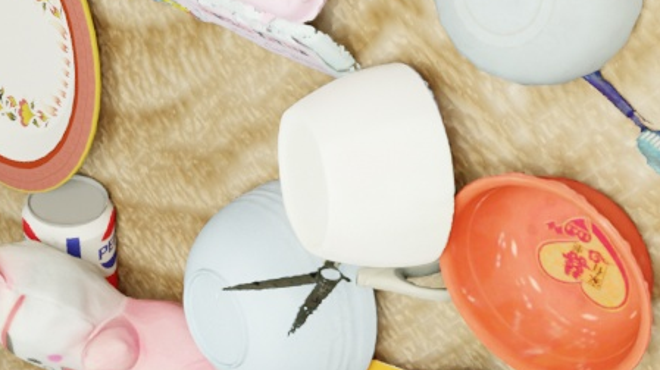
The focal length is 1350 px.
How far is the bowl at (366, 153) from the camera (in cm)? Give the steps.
Endpoints: (377, 65), (377, 268)
Physical size: about 11.2 cm
Size in the image = 268 - 65 = 203 px
Depth = focal length * physical size / size in the image = 1350 * 11.2 / 203 = 74.5 cm
